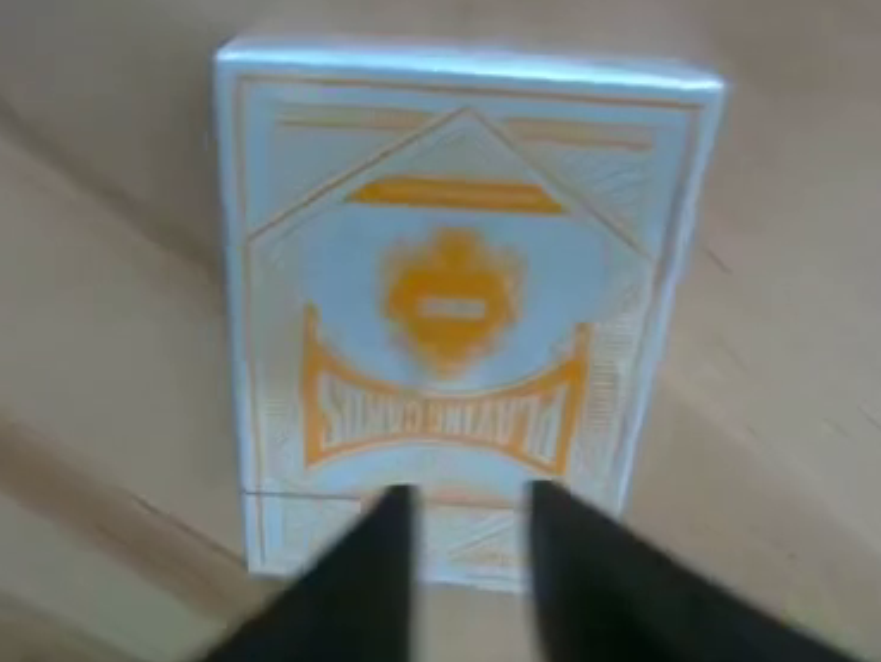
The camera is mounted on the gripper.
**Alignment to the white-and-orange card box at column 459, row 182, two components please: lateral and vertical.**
Shift 0.3cm left and 4.4cm up.

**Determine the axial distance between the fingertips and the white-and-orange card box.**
Around 1.0cm to go.

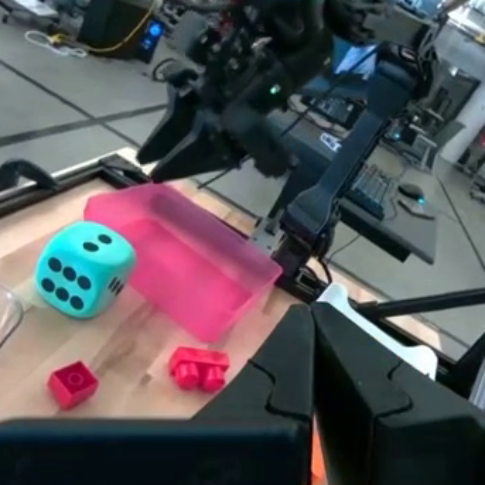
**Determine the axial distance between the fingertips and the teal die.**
Around 35.2cm to go.

